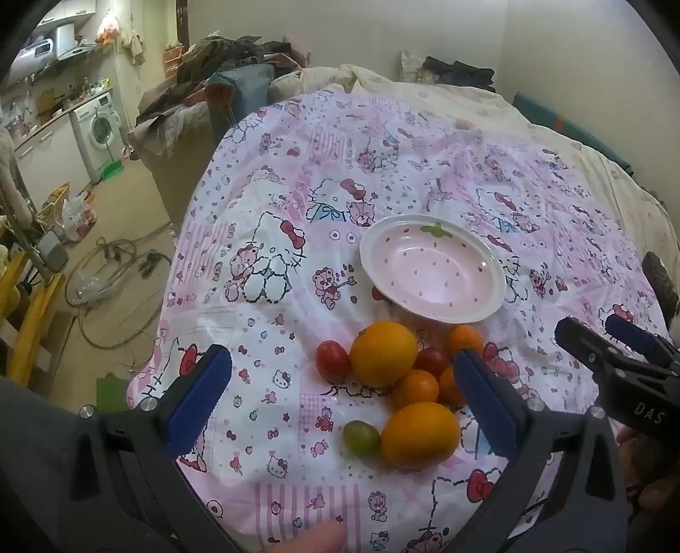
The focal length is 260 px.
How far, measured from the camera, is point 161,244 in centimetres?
101.4

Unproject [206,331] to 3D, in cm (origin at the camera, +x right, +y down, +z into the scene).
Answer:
(-13.9, 6.0, 24.0)

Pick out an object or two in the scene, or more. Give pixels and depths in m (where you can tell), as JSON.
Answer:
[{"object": "pink cartoon-print cloth", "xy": [276, 179], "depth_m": 0.417}, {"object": "empty pink strawberry plate", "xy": [438, 272], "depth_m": 0.338}, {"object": "washing machine", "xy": [96, 128]}, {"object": "floor", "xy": [131, 301], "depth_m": 0.812}, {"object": "green tomato", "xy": [361, 437], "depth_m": 0.177}]

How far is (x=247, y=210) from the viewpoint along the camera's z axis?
35.7 centimetres

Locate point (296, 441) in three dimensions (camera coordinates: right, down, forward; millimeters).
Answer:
(-38, 139, 183)

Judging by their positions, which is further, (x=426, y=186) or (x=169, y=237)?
(x=169, y=237)

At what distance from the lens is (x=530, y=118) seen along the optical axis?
0.970 m

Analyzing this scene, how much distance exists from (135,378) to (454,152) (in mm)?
732

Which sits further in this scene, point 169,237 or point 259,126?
point 169,237

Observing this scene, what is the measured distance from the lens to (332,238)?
34.2 centimetres

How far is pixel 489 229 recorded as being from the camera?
1.290 feet

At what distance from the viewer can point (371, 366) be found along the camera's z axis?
8.23 inches

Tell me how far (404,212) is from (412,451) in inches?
13.07

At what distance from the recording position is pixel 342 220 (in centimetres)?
37.0

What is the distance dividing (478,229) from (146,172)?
2.169 meters

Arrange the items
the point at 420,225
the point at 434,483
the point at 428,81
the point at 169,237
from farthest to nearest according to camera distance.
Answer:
the point at 428,81
the point at 169,237
the point at 420,225
the point at 434,483

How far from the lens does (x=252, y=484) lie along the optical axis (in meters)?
0.148

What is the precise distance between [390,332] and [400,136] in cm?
57.3
